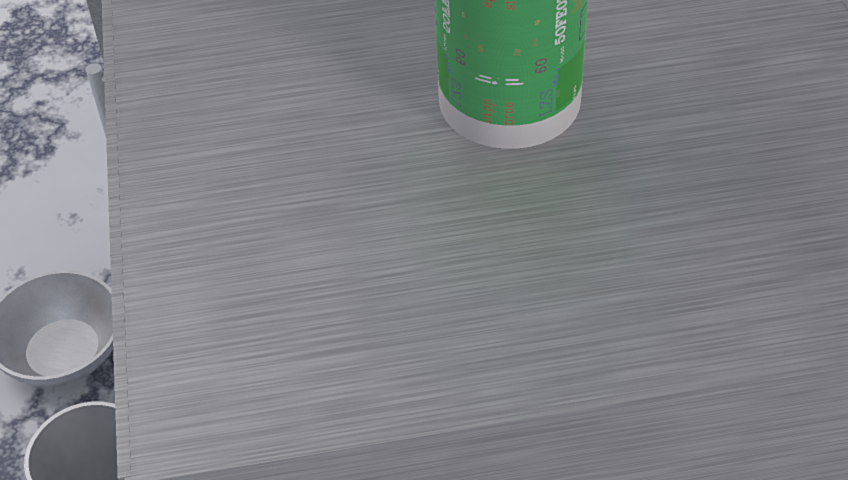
1. How far from the camera would you say the spot at (100, 81) is? Round it. Write numbers in words.
Ninety-eight centimetres
2. How far from the camera would you say the bowl at (55, 328) is? Round it. Write numbers in words.
One hundred twenty centimetres
3. How far from the camera would you say the spot at (437, 347) is? Round it. Write numbers in words.
Fifty-seven centimetres
4. How far from the camera would you say the spot at (63, 397) is? Round it. Write numbers in words.
One hundred sixteen centimetres
5. How far from the camera would you say the spot at (733, 328) is? Round it. Write numbers in words.
Fifty-seven centimetres
6. How far from the camera would you say the spot at (250, 248) is? Round it. Write numbers in words.
Sixty-one centimetres
